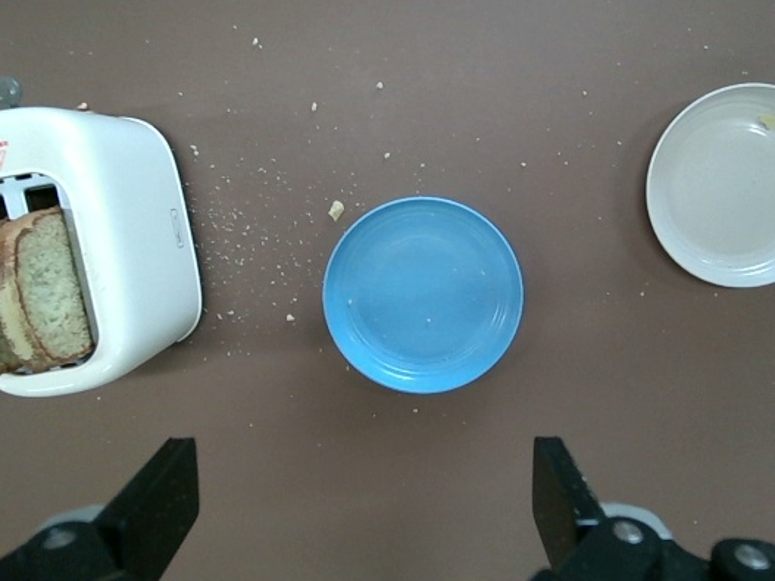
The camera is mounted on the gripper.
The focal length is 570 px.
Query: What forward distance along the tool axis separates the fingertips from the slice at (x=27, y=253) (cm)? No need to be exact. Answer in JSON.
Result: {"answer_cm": 22}
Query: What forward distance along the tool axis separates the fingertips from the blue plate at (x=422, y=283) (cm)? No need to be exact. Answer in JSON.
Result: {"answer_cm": 42}
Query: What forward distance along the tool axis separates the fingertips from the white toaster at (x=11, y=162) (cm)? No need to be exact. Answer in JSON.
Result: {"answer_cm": 26}
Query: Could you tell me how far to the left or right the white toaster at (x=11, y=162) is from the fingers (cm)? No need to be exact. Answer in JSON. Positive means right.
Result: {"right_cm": -28}
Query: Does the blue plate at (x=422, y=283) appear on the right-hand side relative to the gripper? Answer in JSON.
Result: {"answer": true}
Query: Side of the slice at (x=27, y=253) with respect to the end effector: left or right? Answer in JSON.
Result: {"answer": "left"}
